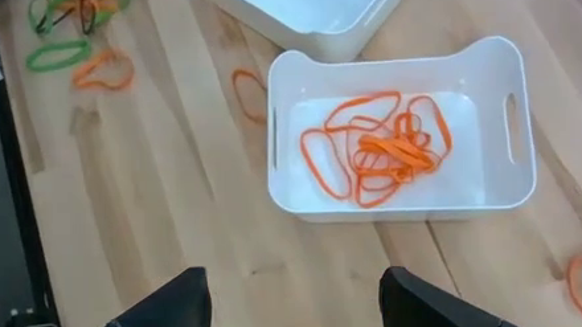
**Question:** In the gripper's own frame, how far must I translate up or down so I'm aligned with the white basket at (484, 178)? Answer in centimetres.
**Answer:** down 4.8

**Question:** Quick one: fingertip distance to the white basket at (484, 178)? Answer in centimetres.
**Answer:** 34.2

